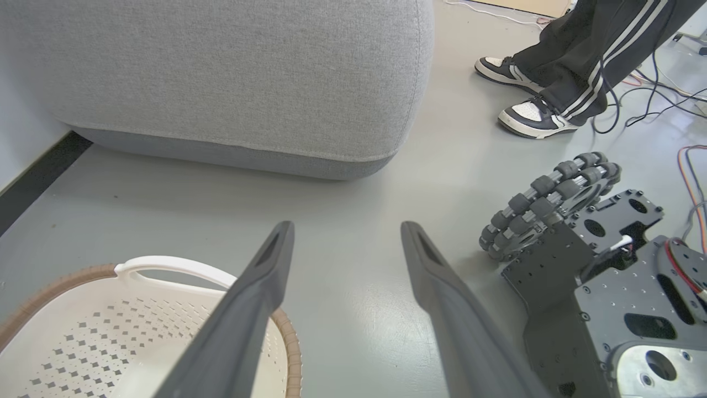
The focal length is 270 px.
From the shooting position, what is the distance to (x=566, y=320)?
0.27m

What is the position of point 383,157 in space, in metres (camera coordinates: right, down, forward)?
(0.045, -0.051, 0.399)

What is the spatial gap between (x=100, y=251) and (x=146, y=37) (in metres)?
0.30

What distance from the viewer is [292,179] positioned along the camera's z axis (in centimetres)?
49.7

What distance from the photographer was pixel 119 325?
238 millimetres

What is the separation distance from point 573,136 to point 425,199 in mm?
574

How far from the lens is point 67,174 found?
0.45 meters

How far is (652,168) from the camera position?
27.59 inches

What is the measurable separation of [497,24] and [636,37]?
107.4cm

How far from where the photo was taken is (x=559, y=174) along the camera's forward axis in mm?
309

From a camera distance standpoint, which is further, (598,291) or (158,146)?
(158,146)

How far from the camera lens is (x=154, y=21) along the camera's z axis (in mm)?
267

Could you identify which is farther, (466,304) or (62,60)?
(62,60)

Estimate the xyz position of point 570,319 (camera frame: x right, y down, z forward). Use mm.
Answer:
(222, 129, 266)

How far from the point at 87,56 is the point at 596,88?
3.062 ft

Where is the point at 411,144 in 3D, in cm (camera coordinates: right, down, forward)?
(13.5, -10.8, 61.5)

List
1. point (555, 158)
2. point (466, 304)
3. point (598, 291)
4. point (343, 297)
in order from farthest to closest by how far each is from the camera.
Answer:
point (555, 158) > point (343, 297) > point (598, 291) > point (466, 304)

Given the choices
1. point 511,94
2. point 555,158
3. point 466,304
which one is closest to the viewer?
point 466,304

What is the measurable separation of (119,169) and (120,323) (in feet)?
1.15

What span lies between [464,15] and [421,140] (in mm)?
1269

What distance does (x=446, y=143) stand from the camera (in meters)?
0.64

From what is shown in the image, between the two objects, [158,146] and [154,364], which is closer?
[154,364]

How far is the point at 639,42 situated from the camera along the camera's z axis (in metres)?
0.54
